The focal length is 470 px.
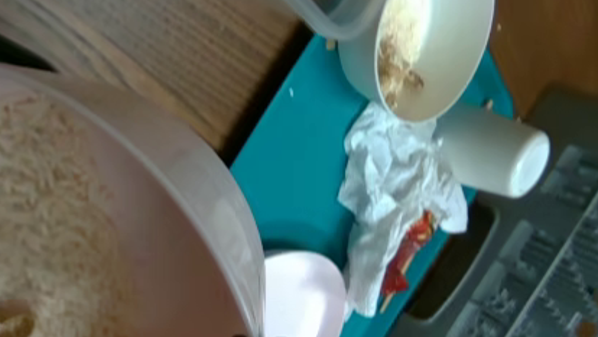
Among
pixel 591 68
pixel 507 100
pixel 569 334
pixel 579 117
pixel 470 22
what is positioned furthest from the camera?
pixel 569 334

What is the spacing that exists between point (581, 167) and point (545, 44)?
0.447ft

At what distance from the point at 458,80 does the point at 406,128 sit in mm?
52

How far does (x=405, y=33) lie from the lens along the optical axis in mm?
346

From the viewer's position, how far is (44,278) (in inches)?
4.70

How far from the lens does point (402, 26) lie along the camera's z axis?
0.34 m

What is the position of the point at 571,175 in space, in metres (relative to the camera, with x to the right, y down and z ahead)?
(0.286, 0.008, 0.518)

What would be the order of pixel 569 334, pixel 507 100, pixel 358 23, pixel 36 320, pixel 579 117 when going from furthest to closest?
pixel 569 334 → pixel 579 117 → pixel 507 100 → pixel 358 23 → pixel 36 320

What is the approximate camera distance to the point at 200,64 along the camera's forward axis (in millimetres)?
262

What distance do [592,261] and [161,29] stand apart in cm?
77.1

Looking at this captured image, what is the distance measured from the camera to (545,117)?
1.831ft

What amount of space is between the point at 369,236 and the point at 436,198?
63 mm

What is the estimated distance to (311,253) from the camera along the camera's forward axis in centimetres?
35.2

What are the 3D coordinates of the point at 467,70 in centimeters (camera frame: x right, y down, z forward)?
(12.1, -7.1, 35.4)

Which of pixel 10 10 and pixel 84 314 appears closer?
pixel 84 314

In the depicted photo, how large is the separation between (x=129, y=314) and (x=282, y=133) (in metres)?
0.20

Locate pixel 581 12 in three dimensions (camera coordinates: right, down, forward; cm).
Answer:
(31.5, -17.4, 55.9)

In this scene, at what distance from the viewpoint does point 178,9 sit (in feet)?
0.80

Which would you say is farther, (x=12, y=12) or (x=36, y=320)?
(x=12, y=12)

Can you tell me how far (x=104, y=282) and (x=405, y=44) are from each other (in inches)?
11.27

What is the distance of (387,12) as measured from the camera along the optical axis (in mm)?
325

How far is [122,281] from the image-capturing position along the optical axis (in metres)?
0.12

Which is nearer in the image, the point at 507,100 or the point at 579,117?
the point at 507,100
